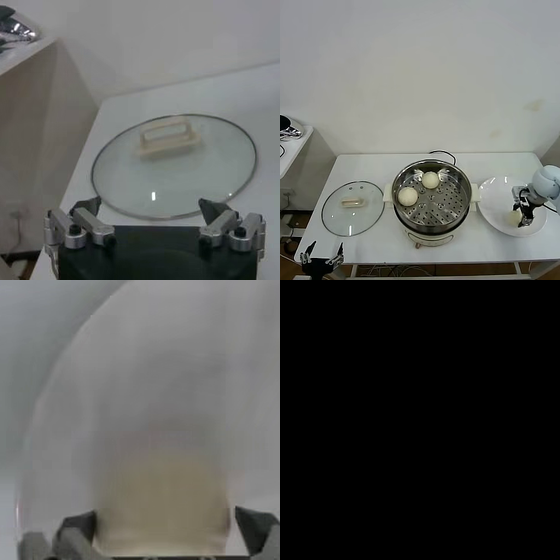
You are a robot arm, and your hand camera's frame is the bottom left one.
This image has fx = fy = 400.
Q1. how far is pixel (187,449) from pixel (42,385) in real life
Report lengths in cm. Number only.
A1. 9.4

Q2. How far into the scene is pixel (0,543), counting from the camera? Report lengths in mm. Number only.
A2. 241

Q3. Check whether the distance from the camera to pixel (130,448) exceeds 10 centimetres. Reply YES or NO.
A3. YES

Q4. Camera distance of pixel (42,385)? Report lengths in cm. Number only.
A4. 23.7

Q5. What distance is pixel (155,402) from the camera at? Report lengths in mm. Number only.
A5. 232

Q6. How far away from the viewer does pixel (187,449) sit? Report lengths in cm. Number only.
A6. 23.7

